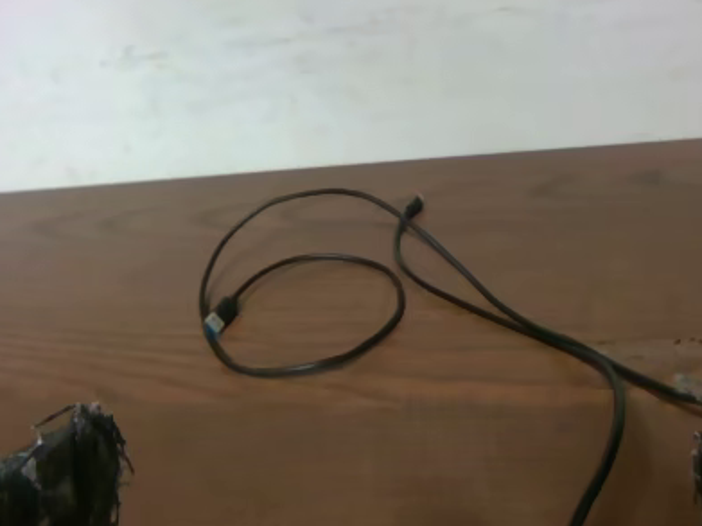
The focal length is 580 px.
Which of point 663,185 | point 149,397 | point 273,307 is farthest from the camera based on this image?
point 663,185

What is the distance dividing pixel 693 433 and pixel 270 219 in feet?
1.294

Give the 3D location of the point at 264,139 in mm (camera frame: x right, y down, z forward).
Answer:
(-91, -133, 631)

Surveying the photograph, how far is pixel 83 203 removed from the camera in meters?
0.684

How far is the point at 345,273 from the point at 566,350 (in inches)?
7.14

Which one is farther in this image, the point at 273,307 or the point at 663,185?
the point at 663,185

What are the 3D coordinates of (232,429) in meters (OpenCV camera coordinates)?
(-0.067, 0.095, 0.339)

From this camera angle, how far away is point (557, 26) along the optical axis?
50.0 cm

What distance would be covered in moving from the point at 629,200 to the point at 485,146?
0.160 metres

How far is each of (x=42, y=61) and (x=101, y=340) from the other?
1.206ft

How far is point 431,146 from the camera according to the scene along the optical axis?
59.1 cm

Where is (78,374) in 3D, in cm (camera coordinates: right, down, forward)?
(-18.6, 7.6, 41.4)

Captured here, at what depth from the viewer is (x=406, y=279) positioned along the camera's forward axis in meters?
0.433

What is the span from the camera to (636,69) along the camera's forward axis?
0.506m

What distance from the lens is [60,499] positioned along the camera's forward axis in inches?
3.22

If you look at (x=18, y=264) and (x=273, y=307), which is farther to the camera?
(x=18, y=264)

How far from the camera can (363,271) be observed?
452 mm

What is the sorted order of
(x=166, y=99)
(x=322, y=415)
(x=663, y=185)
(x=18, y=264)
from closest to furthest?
(x=322, y=415)
(x=663, y=185)
(x=18, y=264)
(x=166, y=99)

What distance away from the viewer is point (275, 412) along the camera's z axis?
34.4cm

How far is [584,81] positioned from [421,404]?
0.362 m

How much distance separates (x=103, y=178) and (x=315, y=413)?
0.499 metres

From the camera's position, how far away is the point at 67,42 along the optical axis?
2.040 ft

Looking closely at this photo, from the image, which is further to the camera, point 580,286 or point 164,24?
point 164,24
